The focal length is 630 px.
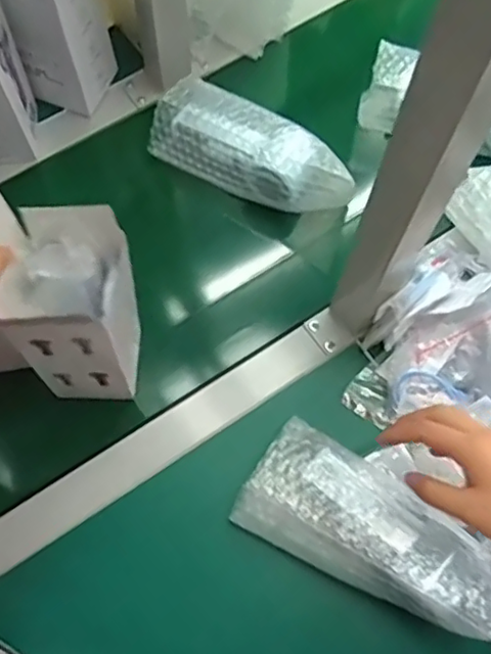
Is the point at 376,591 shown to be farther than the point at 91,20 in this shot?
No

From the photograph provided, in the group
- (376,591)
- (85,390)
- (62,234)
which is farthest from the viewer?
(85,390)

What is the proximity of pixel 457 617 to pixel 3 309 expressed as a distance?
37.8cm

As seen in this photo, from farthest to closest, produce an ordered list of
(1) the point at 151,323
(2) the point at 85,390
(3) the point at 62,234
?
(1) the point at 151,323
(2) the point at 85,390
(3) the point at 62,234

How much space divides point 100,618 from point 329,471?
23.6cm

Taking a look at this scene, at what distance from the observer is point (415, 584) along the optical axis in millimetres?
459

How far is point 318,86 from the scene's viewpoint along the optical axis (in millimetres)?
938

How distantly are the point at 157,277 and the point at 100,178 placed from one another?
0.174 m

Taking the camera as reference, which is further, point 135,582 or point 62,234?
point 135,582

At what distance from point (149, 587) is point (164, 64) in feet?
1.691

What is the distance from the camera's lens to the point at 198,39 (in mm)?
703

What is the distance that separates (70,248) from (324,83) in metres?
0.617

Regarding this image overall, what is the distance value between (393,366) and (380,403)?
3.5 centimetres

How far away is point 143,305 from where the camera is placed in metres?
0.943

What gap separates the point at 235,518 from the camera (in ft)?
1.701

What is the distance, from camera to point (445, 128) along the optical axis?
0.353 metres

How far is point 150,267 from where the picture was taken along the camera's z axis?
0.912 metres

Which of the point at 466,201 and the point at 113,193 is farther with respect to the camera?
the point at 113,193

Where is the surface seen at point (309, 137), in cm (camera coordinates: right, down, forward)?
(6.0, -17.9, 60.8)

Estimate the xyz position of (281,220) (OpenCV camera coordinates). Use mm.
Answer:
(38, -113, 678)

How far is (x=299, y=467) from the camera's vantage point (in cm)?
50.9

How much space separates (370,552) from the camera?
472 millimetres

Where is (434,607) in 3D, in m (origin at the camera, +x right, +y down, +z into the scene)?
(0.136, 0.203, 0.455)
